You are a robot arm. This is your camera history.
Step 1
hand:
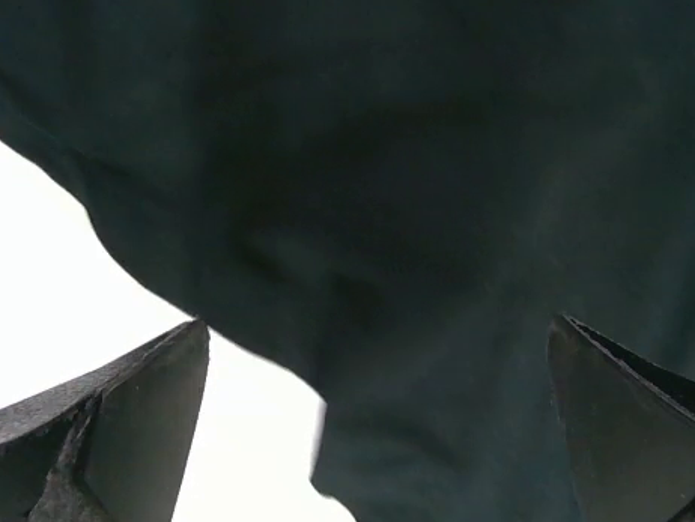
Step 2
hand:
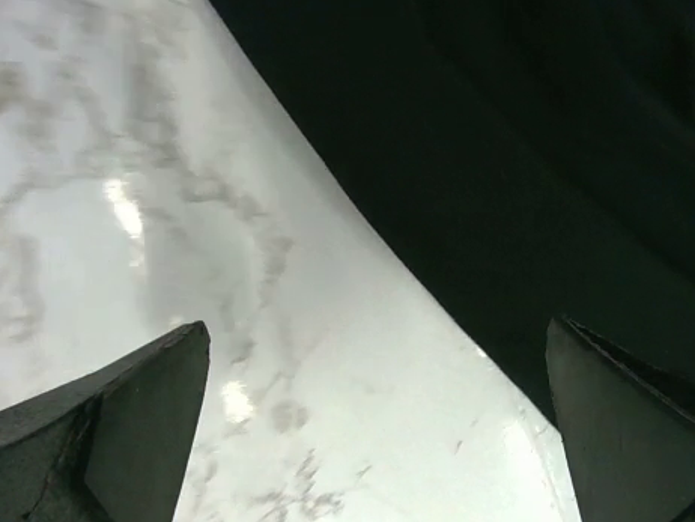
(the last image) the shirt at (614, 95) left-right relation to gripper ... right
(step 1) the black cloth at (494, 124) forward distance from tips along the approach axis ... 1.8 in
